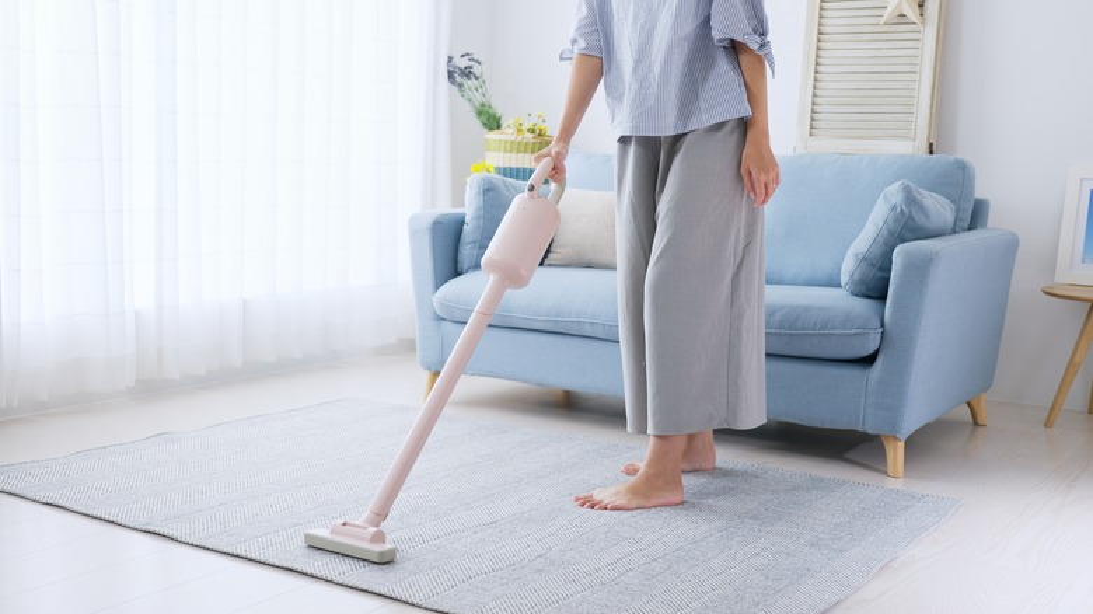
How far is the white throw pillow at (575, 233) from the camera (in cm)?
366.7
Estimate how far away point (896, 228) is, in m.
2.979
